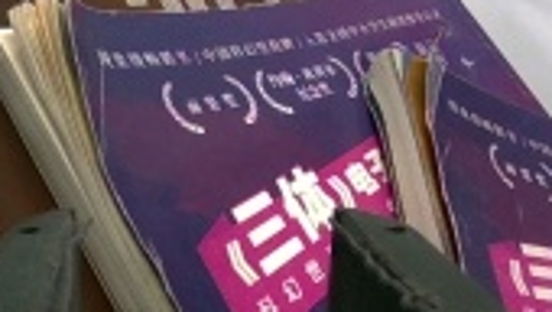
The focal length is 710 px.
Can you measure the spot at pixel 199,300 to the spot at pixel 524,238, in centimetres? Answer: 10.4
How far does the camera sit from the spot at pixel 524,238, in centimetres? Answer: 19.6
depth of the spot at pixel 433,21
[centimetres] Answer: 25.5
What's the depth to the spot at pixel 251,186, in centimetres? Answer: 15.8
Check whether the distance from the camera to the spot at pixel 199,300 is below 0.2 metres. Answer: Yes
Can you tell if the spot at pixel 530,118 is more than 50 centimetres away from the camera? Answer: No
